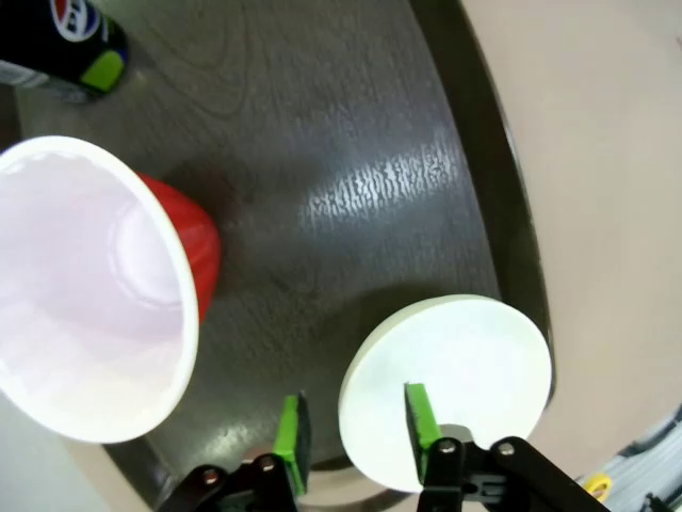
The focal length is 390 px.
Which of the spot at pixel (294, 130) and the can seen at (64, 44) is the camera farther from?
the spot at pixel (294, 130)

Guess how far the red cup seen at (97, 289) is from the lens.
0.174 m

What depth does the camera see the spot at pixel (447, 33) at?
0.185 m

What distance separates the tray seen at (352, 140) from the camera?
0.188 m

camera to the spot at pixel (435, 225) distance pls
0.202 m

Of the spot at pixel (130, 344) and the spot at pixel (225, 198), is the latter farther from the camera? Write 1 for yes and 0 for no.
1

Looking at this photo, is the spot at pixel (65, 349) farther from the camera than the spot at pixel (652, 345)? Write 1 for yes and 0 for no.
0

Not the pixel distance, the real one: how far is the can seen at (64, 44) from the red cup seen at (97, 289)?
0.121 m

